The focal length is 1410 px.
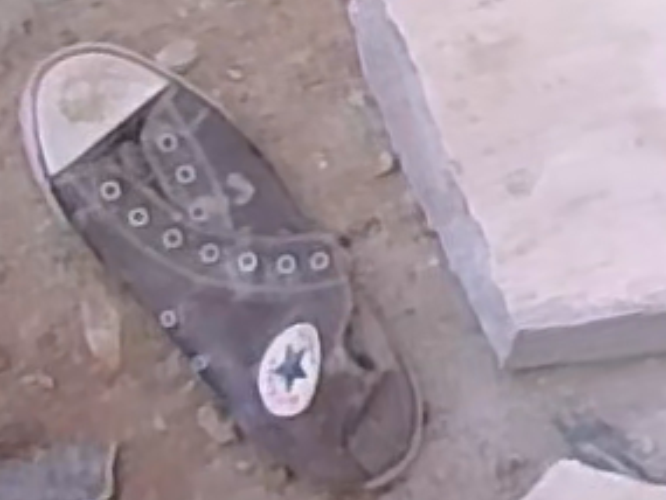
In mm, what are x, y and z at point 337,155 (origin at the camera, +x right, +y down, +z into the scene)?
(3, -51, 755)

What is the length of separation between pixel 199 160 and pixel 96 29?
11.3 cm

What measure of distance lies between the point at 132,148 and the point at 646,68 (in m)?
0.259

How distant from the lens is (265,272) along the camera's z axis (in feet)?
2.270

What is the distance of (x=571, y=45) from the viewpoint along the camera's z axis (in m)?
0.683

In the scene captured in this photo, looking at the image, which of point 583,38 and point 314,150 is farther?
point 314,150

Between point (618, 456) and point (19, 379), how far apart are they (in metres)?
0.298

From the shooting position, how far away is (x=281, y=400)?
664 mm

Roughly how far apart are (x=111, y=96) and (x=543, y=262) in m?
0.234

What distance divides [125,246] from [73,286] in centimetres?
4.1

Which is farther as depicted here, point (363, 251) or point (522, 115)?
point (363, 251)

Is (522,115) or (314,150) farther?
(314,150)

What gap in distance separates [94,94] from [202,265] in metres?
0.103

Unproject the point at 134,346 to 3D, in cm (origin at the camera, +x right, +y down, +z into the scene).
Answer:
(-10.0, 4.9, 72.0)

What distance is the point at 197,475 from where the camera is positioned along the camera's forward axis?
702mm

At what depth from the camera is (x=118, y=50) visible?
2.397 ft

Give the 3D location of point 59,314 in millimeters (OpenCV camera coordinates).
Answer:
(-138, 32, 720)

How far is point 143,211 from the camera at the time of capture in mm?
705

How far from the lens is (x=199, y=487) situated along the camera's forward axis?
2.297 feet

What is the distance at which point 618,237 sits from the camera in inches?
25.53

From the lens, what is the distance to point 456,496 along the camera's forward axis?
2.265 feet
